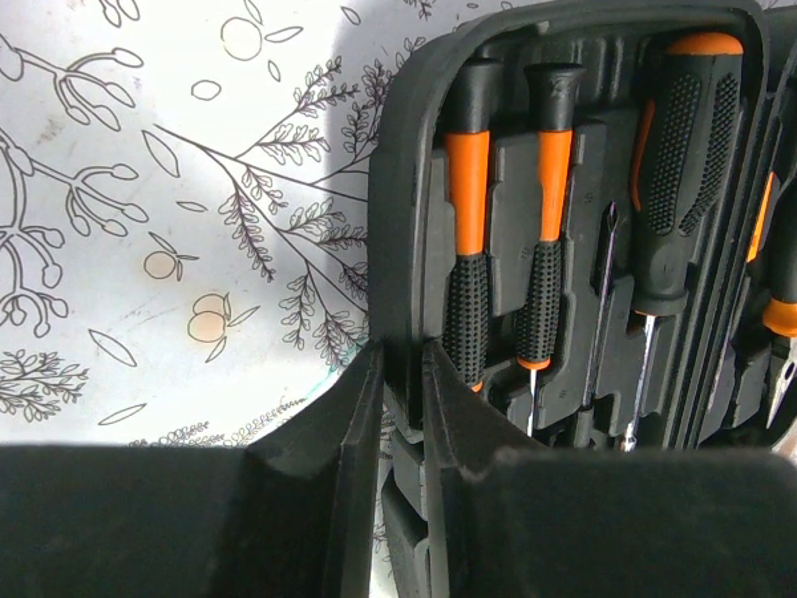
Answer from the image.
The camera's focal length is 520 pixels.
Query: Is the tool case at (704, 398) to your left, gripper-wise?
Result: nope
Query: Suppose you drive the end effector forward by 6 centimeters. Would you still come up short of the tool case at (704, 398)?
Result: nope
